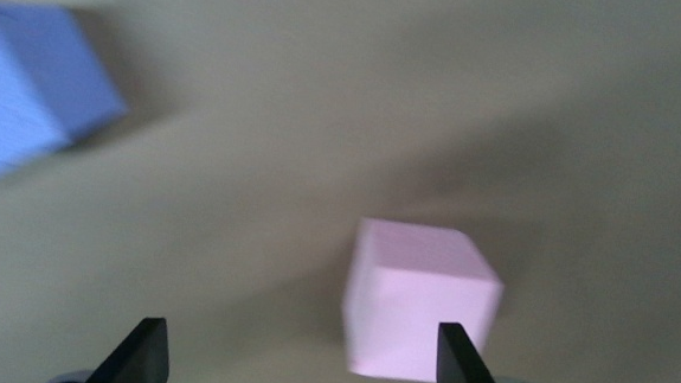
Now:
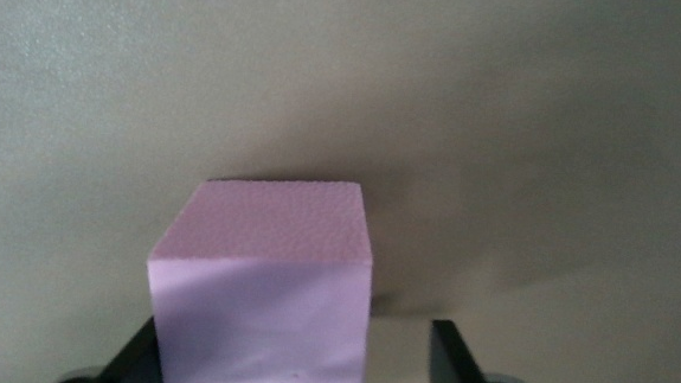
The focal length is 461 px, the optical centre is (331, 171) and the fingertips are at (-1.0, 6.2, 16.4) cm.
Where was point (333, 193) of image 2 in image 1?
[454, 237]
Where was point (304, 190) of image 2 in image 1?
[435, 233]
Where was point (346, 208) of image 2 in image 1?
[467, 248]
